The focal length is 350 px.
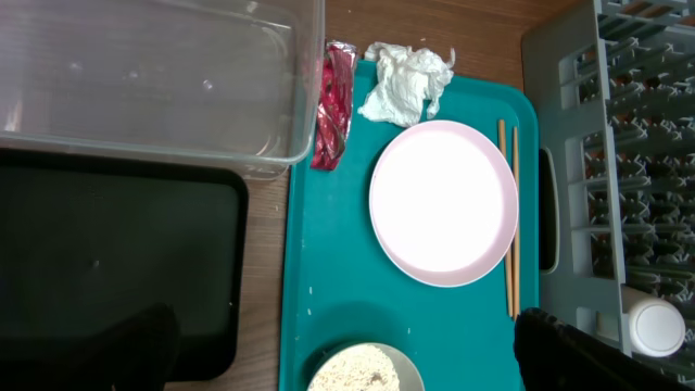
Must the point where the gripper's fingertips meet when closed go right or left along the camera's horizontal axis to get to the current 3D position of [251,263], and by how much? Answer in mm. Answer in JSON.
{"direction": "left", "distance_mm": 98}

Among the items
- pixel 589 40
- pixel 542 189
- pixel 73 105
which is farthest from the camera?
pixel 542 189

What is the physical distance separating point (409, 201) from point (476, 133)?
4.52 inches

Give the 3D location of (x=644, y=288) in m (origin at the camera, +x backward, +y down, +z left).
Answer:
(-0.463, 0.122, -0.393)

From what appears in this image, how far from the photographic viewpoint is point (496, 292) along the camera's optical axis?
425mm

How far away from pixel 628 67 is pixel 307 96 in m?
0.45

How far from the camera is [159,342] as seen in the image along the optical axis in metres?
0.09

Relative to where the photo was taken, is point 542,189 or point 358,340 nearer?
point 358,340

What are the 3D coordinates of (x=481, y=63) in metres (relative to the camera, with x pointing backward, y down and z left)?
(-0.459, -0.174, -0.174)

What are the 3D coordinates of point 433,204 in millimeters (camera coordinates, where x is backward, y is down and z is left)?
(-413, 9, -100)

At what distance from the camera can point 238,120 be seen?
368 millimetres

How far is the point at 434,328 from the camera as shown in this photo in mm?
400

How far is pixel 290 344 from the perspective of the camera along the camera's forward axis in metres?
0.35

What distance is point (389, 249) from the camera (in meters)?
0.39

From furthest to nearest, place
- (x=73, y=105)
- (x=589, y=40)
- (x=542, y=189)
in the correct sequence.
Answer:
(x=542, y=189) > (x=589, y=40) > (x=73, y=105)

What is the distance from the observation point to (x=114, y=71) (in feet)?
1.12

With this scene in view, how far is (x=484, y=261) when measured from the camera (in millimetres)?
417

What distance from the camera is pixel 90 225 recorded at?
324 millimetres

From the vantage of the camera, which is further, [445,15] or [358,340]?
[445,15]

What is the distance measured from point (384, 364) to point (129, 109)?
1.194ft

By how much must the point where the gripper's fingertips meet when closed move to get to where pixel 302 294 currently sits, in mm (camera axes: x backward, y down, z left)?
(-271, 68, 47)

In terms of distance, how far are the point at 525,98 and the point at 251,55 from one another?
1.109 feet

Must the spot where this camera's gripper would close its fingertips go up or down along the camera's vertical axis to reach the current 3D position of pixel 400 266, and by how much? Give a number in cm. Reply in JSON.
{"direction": "down", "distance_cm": 4.2}

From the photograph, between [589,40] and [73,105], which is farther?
[589,40]

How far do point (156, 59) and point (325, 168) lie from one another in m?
0.20

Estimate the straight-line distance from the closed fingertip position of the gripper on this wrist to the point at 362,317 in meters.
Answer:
0.30

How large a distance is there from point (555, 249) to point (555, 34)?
0.865 ft
